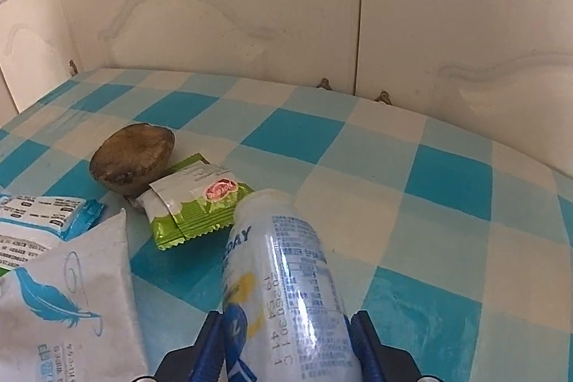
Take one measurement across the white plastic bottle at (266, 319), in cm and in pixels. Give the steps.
True size ≈ 3.8 cm
Endpoints: (224, 331), (340, 300)
Size in pixels = sqrt((340 - 224)^2 + (331 - 300)^2) = 120 px
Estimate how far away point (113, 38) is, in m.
0.331
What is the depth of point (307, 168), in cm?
20.7
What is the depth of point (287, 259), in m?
0.111
